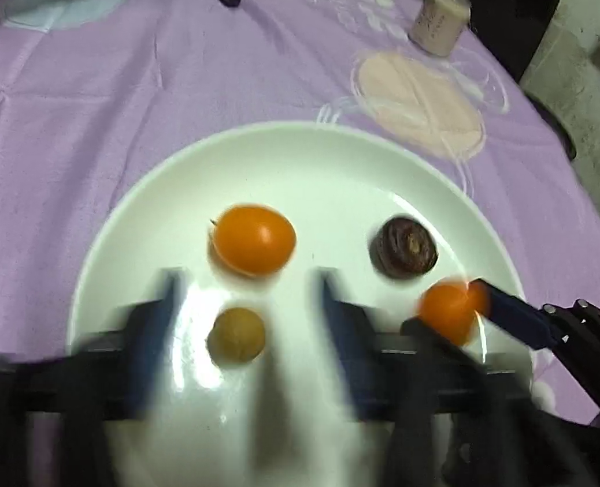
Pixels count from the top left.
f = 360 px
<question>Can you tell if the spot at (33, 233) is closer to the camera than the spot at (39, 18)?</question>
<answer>Yep.</answer>
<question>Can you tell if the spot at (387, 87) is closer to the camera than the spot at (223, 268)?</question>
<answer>Nope.</answer>
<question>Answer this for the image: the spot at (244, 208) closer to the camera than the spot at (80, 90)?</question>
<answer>Yep.</answer>
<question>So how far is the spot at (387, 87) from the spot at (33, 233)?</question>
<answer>Approximately 32.4 cm.</answer>
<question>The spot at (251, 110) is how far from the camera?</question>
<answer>Approximately 25.0 cm.</answer>
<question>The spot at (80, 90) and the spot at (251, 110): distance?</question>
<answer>Approximately 13.6 cm.</answer>
